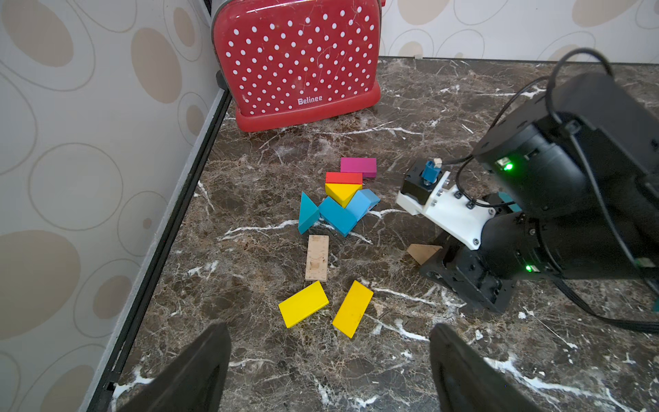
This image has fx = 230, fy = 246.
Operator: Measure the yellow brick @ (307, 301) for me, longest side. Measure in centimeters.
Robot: Around 6.0 centimeters
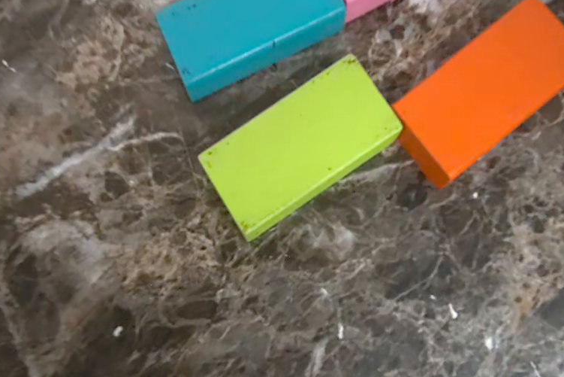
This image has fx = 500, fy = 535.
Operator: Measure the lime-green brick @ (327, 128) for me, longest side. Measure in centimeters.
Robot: Around 6.1 centimeters
